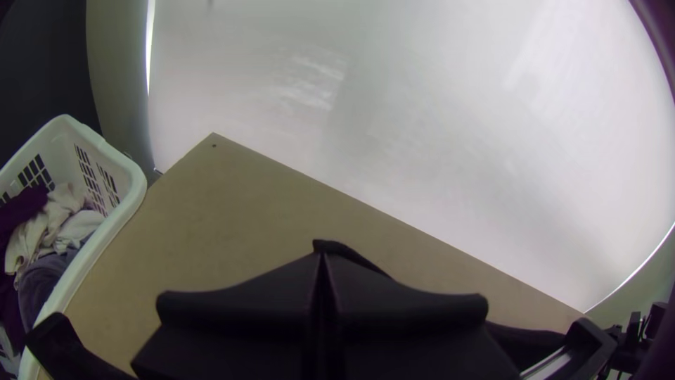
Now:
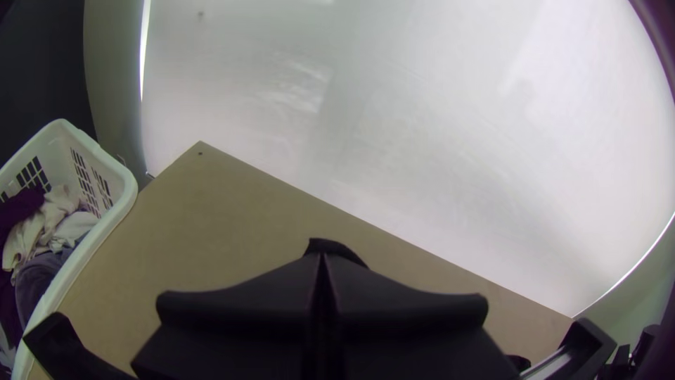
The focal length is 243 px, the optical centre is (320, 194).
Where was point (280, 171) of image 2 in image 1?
[295, 164]
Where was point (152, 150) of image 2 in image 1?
[160, 144]
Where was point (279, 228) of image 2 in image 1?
[299, 223]
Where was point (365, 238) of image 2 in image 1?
[387, 233]
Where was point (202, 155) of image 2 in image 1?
[216, 148]
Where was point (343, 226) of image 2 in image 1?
[365, 221]
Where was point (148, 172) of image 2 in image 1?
[155, 168]
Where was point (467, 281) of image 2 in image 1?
[486, 275]
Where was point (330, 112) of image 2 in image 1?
[348, 102]
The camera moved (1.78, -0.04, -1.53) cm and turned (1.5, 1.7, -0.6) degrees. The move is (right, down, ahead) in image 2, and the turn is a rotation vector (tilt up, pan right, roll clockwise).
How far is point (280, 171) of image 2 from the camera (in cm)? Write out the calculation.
In image 1: (295, 164)
Lens distortion: small
Without the rotation = (295, 164) rotated by (-1.5, -1.7, 0.6) degrees = (288, 170)
Disparity in x = 288 - 280 = 8 px, too small to triangulate
Estimated depth ≈ 51.2 cm
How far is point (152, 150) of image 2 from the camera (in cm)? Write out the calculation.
In image 1: (160, 144)
Lens distortion: too large to triangulate
Estimated depth ≈ 64.8 cm
